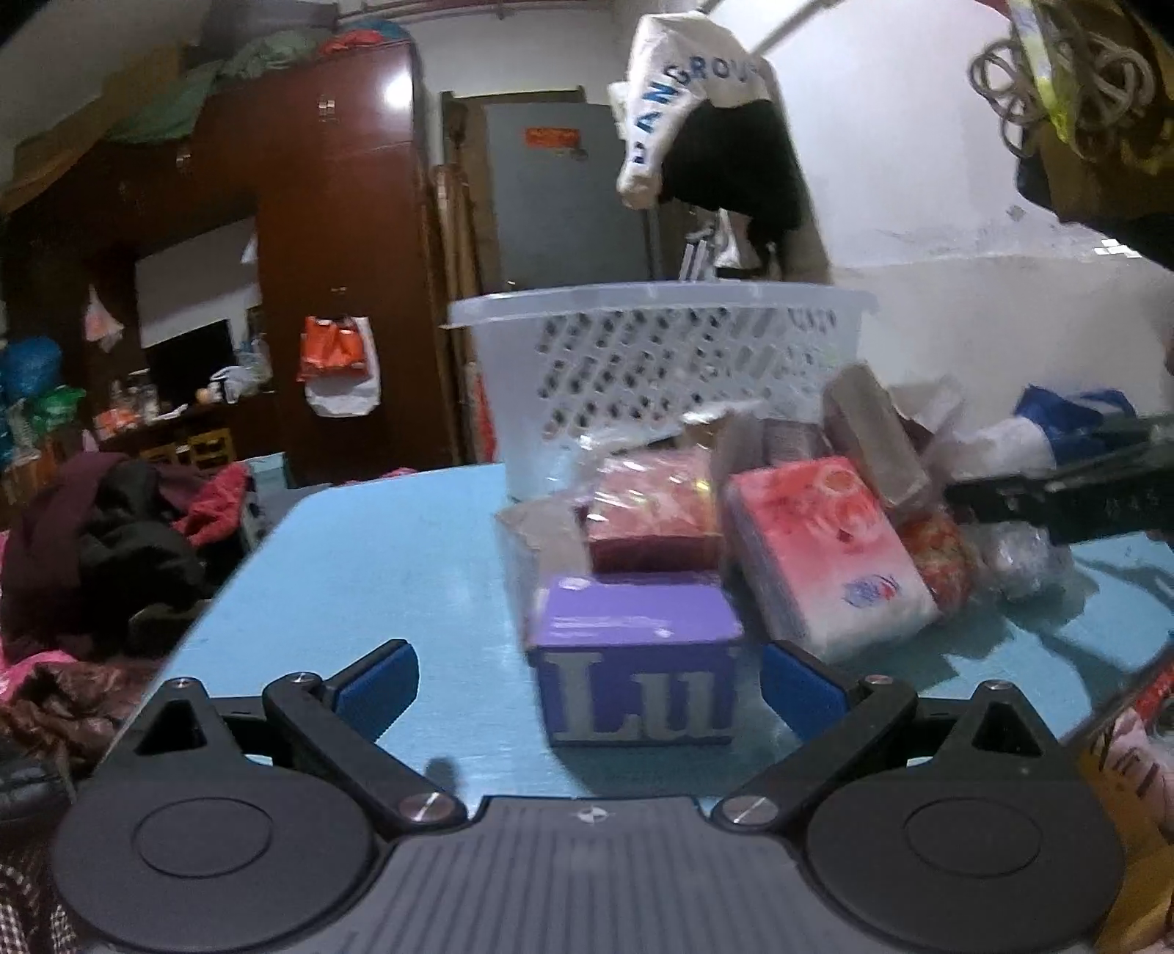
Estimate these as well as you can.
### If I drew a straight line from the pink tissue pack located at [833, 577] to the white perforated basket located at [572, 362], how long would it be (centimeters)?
20.0 centimeters.

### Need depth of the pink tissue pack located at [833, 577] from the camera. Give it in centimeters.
16.5 centimeters.

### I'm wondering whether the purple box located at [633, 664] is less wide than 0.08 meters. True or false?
True.

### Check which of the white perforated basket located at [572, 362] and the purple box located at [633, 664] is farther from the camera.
The white perforated basket.

